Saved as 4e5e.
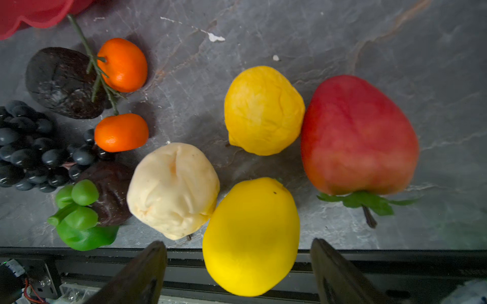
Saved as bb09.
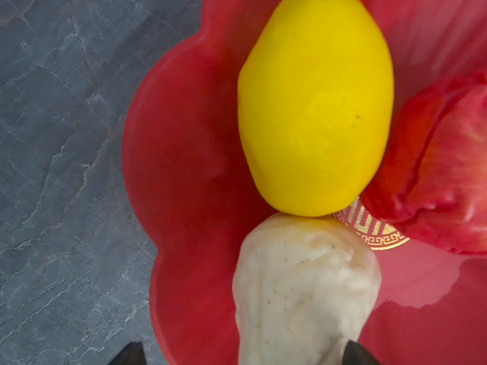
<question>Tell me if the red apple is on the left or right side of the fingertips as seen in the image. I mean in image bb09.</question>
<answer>right</answer>
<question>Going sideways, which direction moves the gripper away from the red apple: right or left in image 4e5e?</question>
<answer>left</answer>
